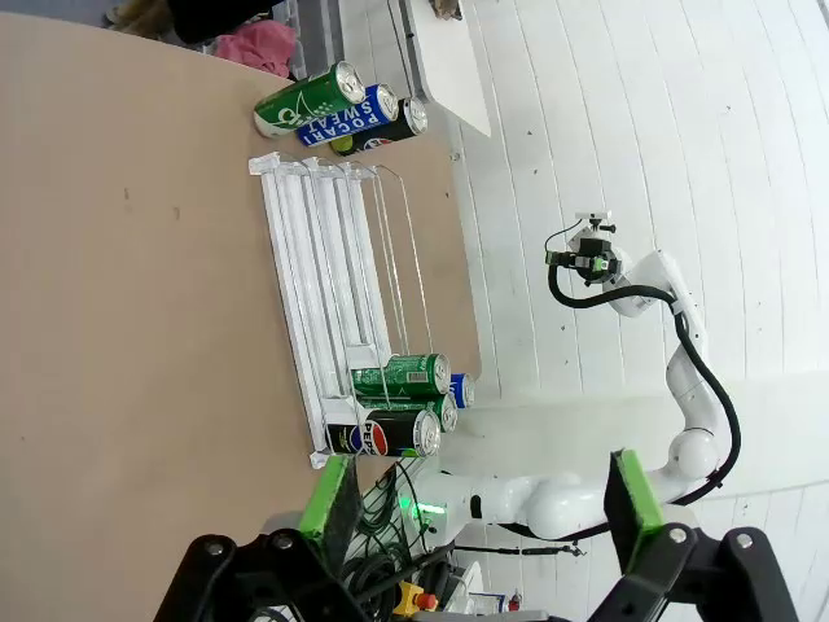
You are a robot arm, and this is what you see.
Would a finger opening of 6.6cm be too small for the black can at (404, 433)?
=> no
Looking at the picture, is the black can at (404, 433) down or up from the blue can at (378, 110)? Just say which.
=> down
